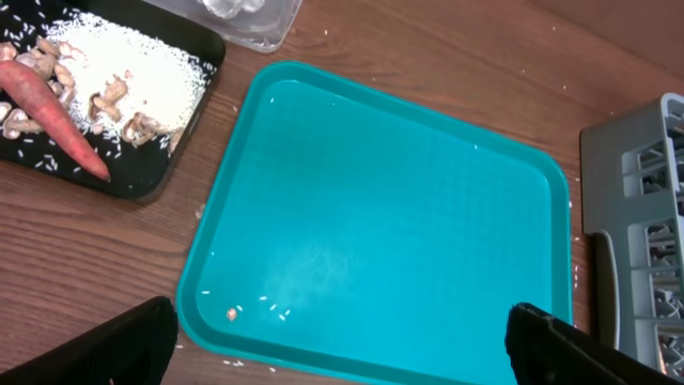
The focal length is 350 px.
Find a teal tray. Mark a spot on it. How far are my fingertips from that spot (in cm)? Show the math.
Where the fingertips would meet: pixel (339, 316), depth ≈ 9.5 cm
Teal tray: pixel (386, 214), depth ≈ 37.5 cm
Ahead = object depth - fingertip depth = 37.5 - 9.5 = 28.0 cm
Right of the fingertips ≈ 4.8 cm
Down from the fingertips ≈ -1.1 cm
Total distance = sqrt(ahead^2 + right^2 + down^2) = sqrt(28.0^2 + 4.8^2 + (-1.1)^2) = 28.4 cm
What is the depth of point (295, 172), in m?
0.360
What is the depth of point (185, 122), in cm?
34.3
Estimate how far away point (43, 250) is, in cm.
28.3
